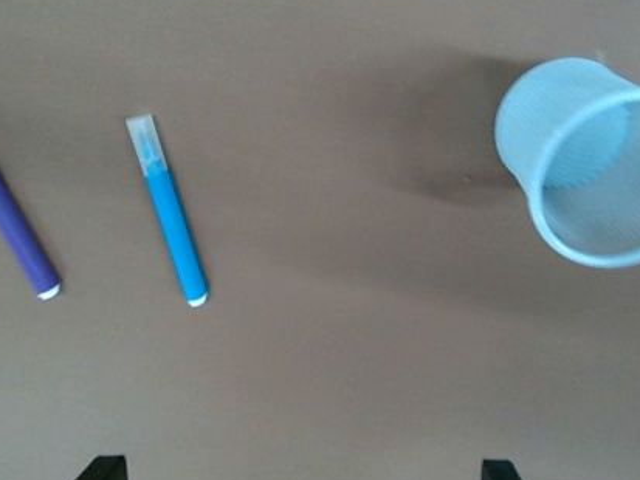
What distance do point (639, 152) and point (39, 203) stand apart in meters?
0.376

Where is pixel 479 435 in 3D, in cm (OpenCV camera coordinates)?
(13.1, 16.1, 48.0)

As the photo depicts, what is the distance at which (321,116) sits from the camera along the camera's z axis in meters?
0.369

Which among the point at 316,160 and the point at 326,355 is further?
the point at 326,355

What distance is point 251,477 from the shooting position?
510 millimetres

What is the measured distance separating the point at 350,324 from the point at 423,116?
0.159 m

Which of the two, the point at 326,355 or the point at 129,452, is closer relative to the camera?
the point at 326,355

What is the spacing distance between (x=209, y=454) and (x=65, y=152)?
0.883ft

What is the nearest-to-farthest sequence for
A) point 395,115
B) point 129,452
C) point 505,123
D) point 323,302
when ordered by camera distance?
point 505,123 → point 395,115 → point 323,302 → point 129,452

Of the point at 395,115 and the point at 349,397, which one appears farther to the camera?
the point at 349,397

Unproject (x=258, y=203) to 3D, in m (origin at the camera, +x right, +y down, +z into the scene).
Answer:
(-0.040, -0.024, 0.396)

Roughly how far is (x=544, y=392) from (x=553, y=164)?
191mm

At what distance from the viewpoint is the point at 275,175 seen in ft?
1.271

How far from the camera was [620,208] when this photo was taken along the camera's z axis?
33.1 centimetres

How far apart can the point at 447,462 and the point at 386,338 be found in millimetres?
139

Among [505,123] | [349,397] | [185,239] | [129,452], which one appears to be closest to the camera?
[505,123]

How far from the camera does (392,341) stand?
0.441 meters

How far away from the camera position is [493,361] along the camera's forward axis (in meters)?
0.445

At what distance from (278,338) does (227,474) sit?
152 mm

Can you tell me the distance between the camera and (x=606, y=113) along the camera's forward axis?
13.83 inches

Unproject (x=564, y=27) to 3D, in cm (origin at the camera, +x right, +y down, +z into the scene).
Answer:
(14.0, -12.2, 33.8)

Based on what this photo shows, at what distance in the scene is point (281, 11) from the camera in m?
0.343

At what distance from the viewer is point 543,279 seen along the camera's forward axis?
41.2 cm
